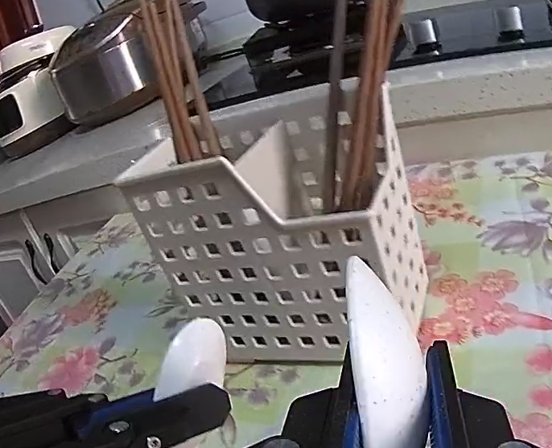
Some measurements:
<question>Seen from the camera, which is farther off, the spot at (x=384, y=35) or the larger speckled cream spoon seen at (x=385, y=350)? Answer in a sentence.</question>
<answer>Between the spot at (x=384, y=35) and the larger speckled cream spoon seen at (x=385, y=350), the greater distance from the camera belongs to the spot at (x=384, y=35).</answer>
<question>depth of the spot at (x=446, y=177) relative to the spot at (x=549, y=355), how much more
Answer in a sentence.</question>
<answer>Along the optical axis, the spot at (x=446, y=177) is offset behind the spot at (x=549, y=355) by 22.3 centimetres.</answer>
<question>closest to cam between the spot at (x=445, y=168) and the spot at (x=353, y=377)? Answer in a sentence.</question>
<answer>In the depth comparison of the spot at (x=445, y=168) and the spot at (x=353, y=377), the closer one is the spot at (x=353, y=377).</answer>
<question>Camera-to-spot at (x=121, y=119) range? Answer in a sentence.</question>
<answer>The spot at (x=121, y=119) appears at a camera distance of 91.1 centimetres.</answer>
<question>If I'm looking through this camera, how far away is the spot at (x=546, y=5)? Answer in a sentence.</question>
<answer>From the lens, the spot at (x=546, y=5) is about 64.7 centimetres away.</answer>
